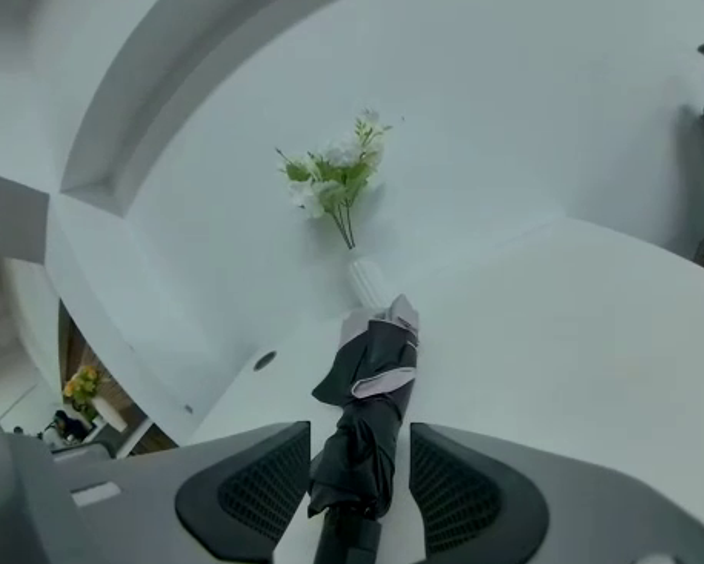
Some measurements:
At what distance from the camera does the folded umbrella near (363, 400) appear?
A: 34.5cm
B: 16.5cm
B

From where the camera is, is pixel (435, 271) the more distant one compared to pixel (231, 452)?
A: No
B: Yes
B

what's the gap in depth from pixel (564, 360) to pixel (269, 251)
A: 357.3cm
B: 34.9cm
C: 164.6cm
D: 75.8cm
B

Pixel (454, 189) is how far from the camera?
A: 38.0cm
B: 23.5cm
A

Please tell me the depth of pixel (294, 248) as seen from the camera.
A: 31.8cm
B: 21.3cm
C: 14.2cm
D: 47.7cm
D

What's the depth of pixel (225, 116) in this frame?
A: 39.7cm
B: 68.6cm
A

